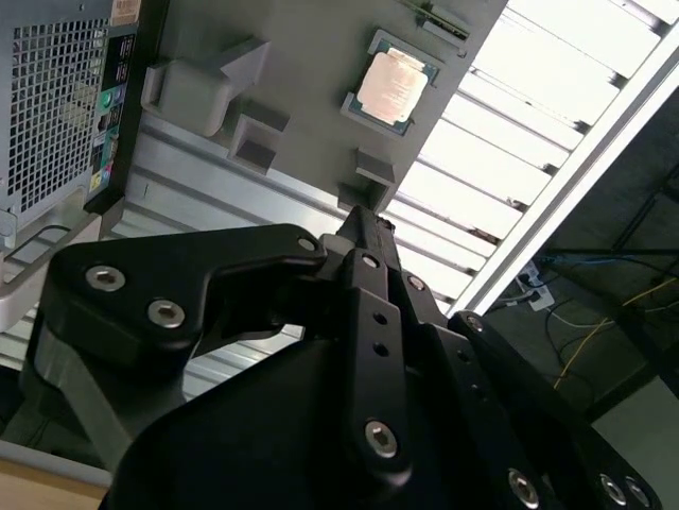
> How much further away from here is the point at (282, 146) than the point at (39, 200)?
87 mm
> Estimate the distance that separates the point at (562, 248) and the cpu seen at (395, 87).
1207 mm
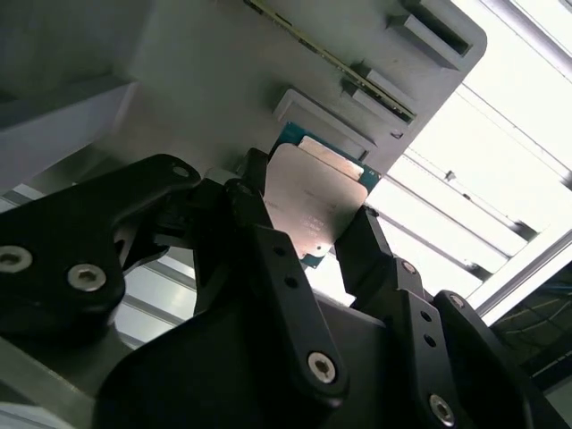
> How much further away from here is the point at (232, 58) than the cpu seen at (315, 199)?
34 mm
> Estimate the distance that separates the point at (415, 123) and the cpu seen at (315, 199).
87 mm
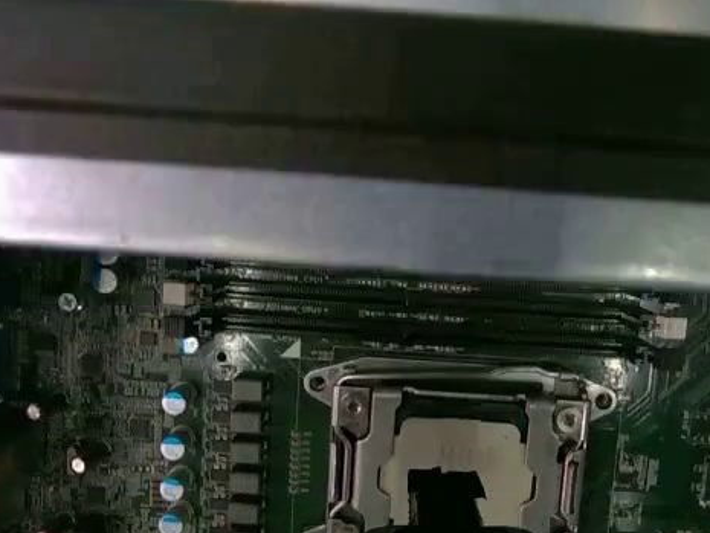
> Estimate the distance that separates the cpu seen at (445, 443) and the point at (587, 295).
66 mm
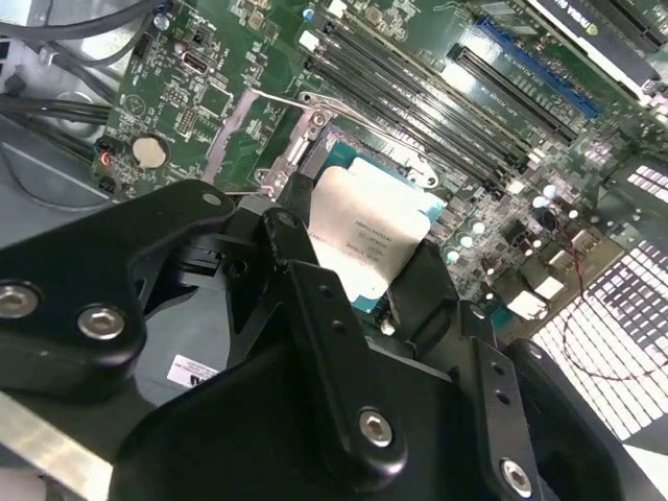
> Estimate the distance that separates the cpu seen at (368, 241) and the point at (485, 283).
194 mm
